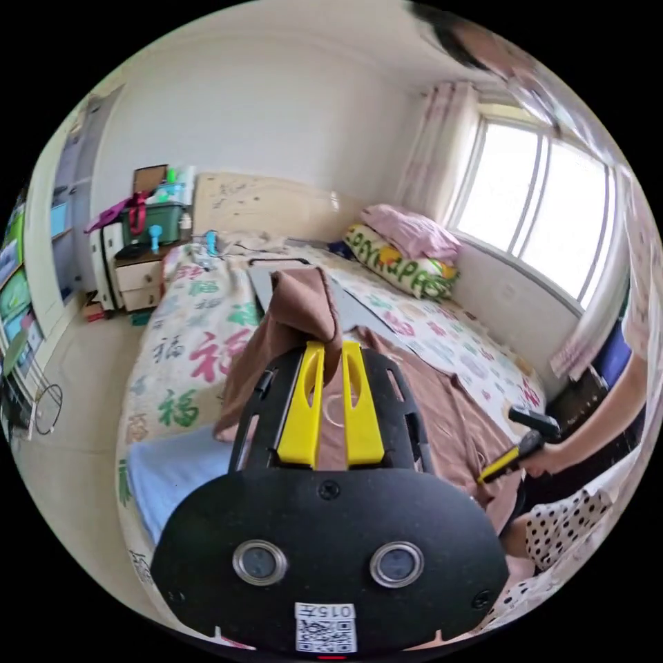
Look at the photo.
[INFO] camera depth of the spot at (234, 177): 140.2 cm
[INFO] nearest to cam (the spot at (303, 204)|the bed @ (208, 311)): the bed @ (208, 311)
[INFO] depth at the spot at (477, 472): 41.4 cm
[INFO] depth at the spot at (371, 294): 135.2 cm
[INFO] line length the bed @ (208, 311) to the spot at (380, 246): 159.8 cm
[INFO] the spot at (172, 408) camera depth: 39.2 cm
